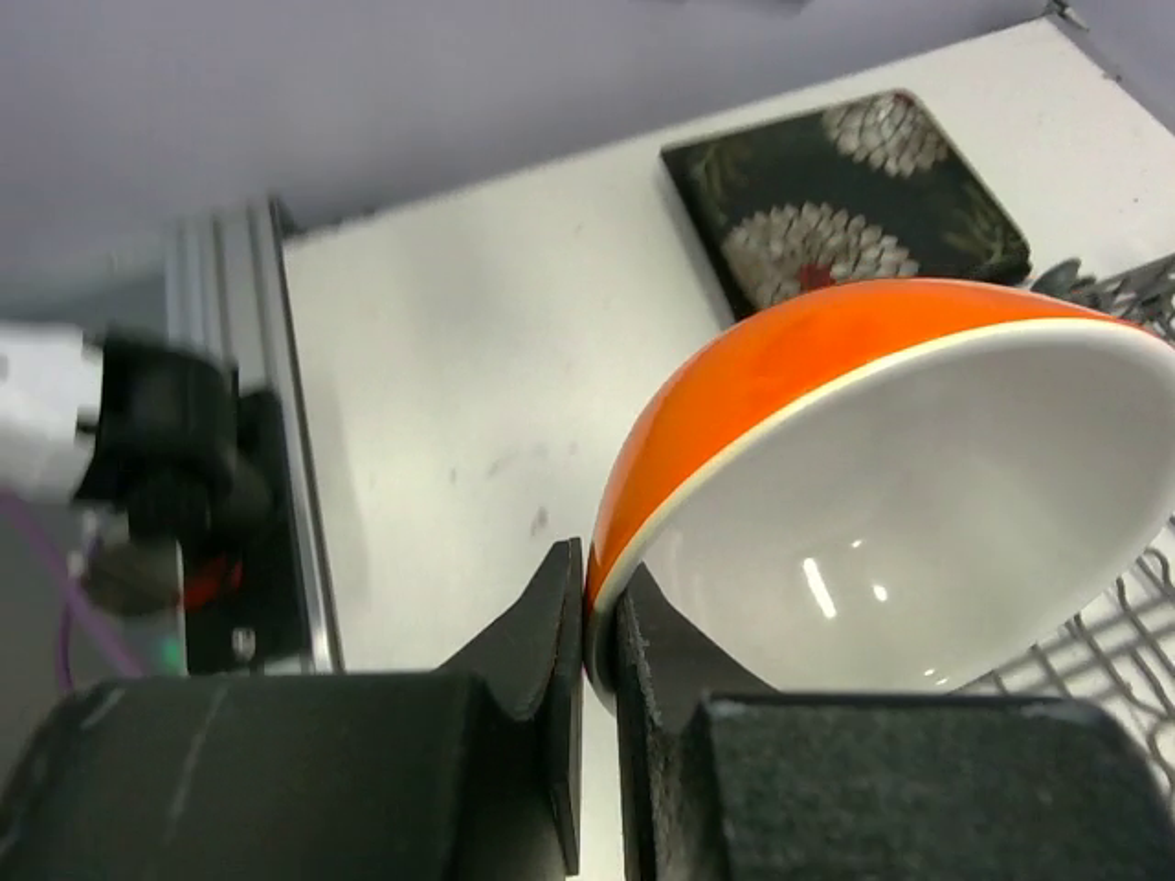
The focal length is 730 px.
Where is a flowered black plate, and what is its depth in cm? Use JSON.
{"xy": [850, 191], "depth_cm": 53.6}
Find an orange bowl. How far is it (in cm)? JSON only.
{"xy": [895, 476], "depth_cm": 16.7}
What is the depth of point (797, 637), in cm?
17.2
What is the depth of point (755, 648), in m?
0.168
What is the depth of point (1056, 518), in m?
0.152
